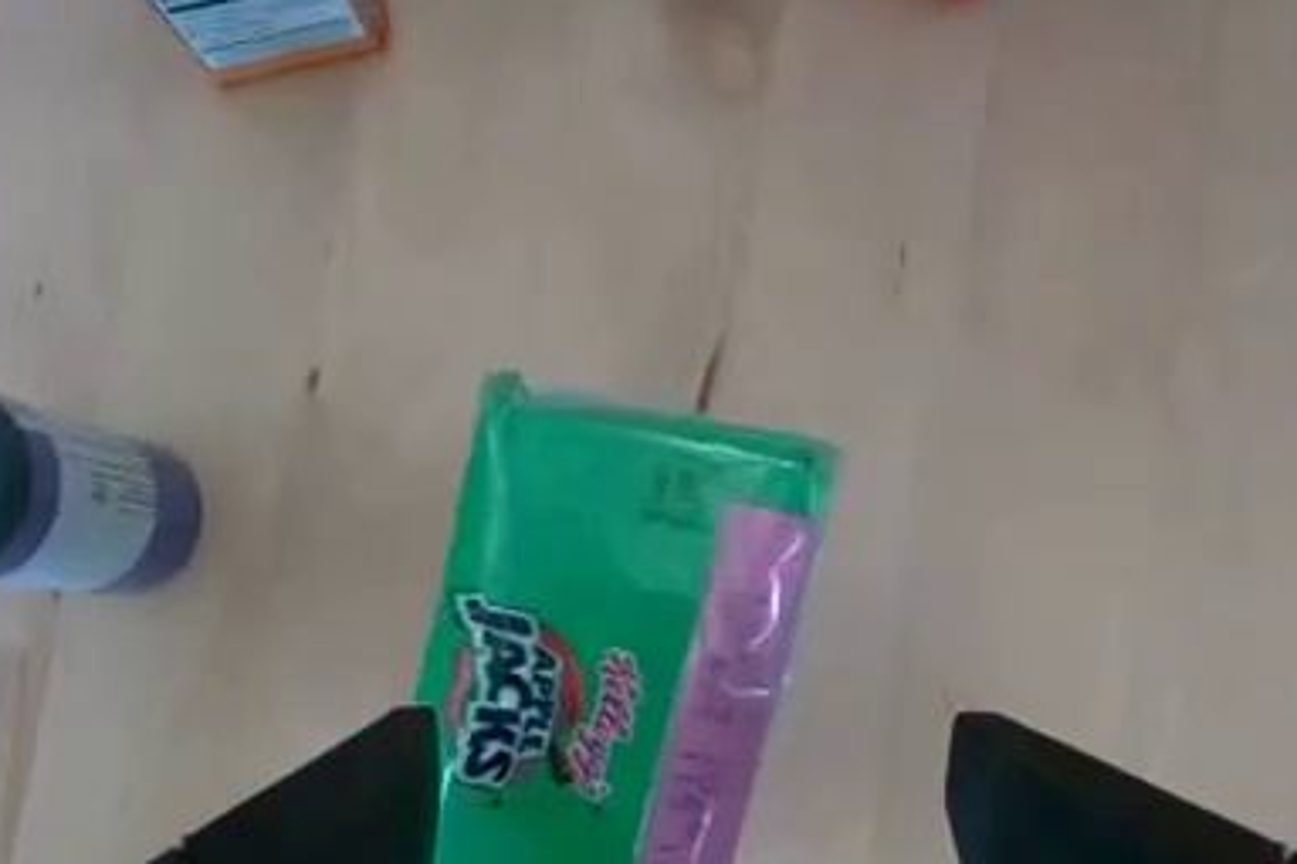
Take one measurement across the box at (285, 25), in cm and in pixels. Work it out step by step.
True size ≈ 4.5 cm
Endpoints: (174, 25), (387, 25)
Size in the image = 387 - 174 = 213 px
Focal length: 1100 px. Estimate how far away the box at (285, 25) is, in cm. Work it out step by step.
Distance from the camera = focal length * true size / size in the image = 1100 * 4.5 / 213 = 23.2 cm
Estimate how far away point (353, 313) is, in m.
0.250
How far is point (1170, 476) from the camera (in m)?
0.235
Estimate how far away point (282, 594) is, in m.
0.248
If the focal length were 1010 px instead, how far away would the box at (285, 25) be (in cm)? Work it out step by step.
Distance from the camera = focal length * true size / size in the image = 1010 * 4.5 / 213 = 21.3 cm
